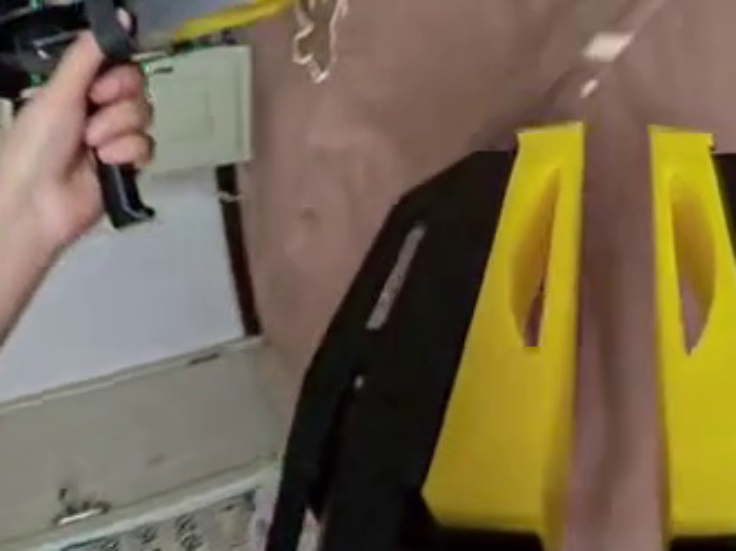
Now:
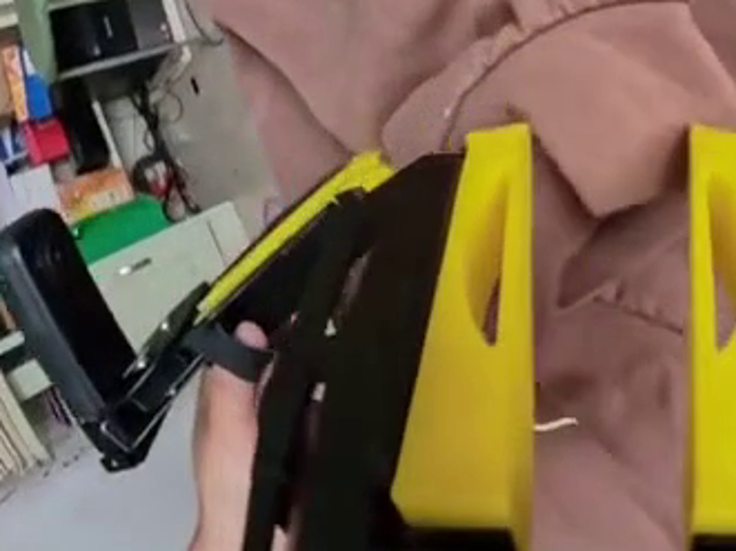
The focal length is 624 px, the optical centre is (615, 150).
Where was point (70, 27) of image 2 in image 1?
out of view
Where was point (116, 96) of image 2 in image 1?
out of view
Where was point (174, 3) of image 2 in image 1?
out of view
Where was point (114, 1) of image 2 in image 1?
out of view
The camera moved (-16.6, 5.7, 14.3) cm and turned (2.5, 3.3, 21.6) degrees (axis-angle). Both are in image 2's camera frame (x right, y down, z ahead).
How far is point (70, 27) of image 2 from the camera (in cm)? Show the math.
Match in image 1: out of view, so can't triangulate
Estimated depth ≈ 132.8 cm
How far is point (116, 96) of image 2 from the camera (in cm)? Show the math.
Match in image 1: out of view, so can't triangulate
Estimated depth ≈ 179.0 cm
